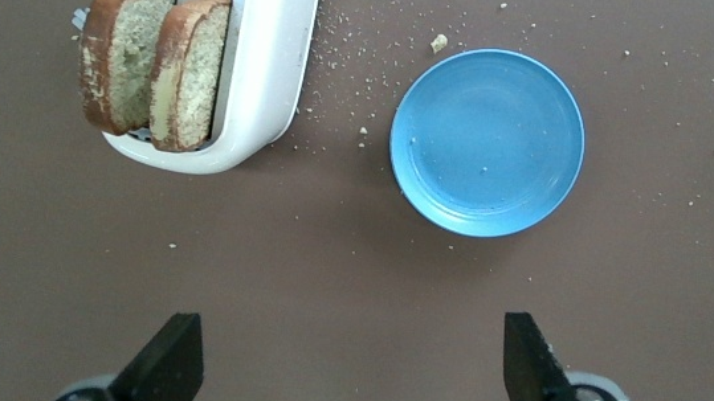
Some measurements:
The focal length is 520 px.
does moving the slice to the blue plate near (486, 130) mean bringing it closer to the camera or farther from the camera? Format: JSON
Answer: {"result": "farther"}
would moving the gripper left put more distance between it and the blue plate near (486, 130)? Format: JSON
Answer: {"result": true}
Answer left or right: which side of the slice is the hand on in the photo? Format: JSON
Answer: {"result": "right"}
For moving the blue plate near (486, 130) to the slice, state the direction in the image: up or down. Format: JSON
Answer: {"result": "up"}
